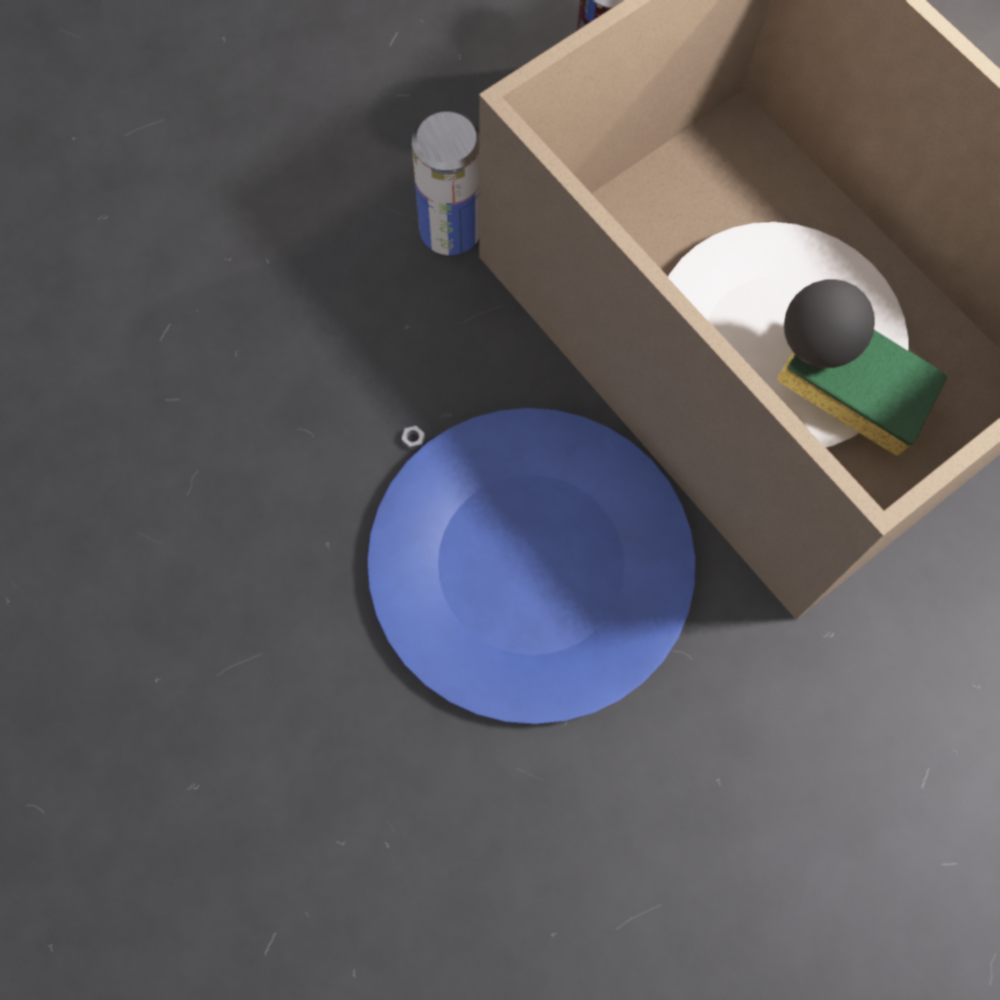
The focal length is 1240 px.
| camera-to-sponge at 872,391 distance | 96.4 centimeters |
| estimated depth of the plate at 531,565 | 96.9 centimeters |
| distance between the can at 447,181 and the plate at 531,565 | 30.2 centimeters |
